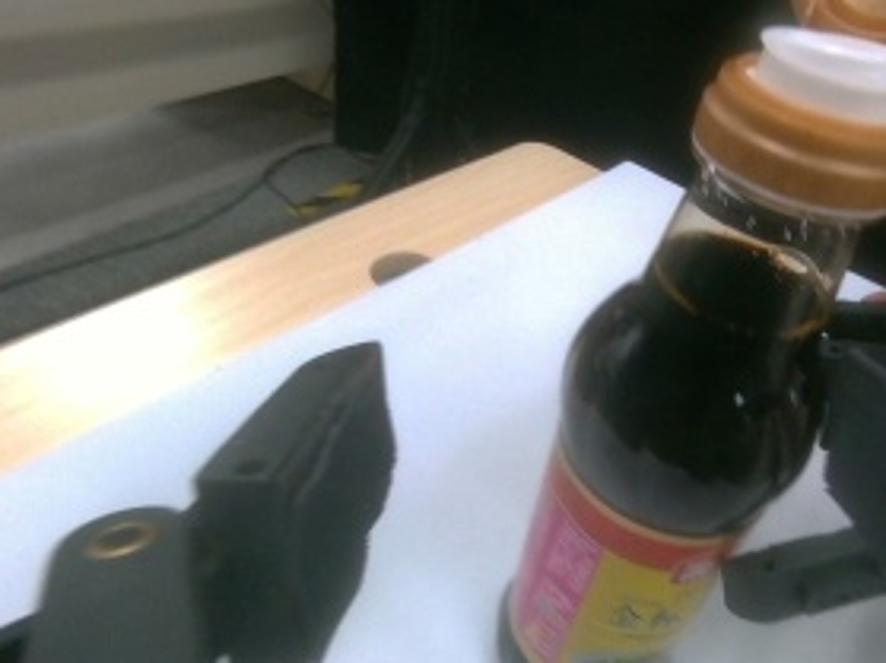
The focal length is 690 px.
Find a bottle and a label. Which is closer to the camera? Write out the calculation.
Bottle: at (690, 379), depth ~ 14.7 cm
Label: at (614, 578), depth ~ 18.4 cm
Depths: 14.7 < 18.4
Answer: bottle
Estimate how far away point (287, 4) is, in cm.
156.4
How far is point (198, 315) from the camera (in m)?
0.41
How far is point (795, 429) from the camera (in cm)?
15.3
